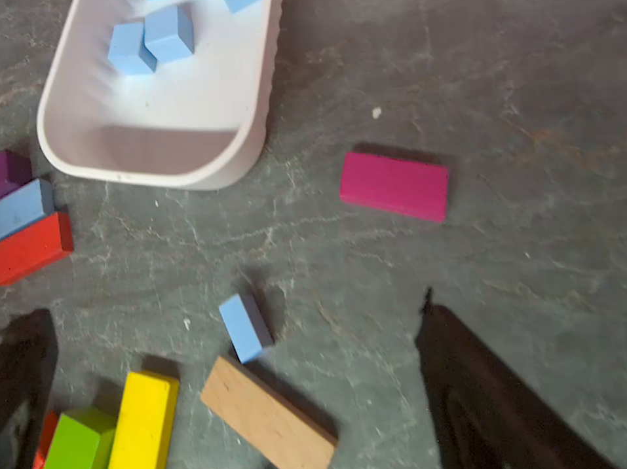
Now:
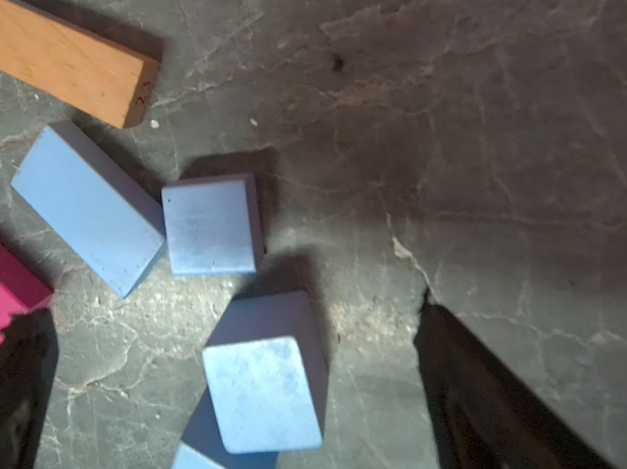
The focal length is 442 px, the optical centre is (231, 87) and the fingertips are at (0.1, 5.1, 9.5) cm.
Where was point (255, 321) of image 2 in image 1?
out of view
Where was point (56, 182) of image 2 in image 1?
out of view
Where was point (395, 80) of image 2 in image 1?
out of view
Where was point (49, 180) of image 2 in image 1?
out of view
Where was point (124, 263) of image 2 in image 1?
out of view
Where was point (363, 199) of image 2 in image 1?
out of view
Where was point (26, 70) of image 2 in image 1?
[244, 427]
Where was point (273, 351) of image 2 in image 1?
out of view
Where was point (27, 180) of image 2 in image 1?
out of view
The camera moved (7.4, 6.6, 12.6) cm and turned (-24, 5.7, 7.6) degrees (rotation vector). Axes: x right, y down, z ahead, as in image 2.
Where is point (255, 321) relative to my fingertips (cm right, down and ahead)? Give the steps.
Match in image 1: out of view, so can't triangulate
Depth ≈ 13.9 cm
Right of the camera ≈ 0.8 cm
Down from the camera ≈ 6.9 cm
From the fingertips = (right, down, depth) - fingertips = (0.8, 6.9, 13.9) - (0.1, 5.1, 9.5) = (0.7, 1.8, 4.4) cm
Between the fingers? no
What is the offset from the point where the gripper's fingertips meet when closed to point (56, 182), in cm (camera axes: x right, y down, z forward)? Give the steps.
Match in image 1: out of view, so can't triangulate
Depth ≈ 16.2 cm
Right of the camera ≈ -6.4 cm
Down from the camera ≈ 3.2 cm
From the fingertips = (right, down, depth) - fingertips = (-6.4, 3.2, 16.2) - (0.1, 5.1, 9.5) = (-6.5, -1.9, 6.7) cm
Between the fingers? no
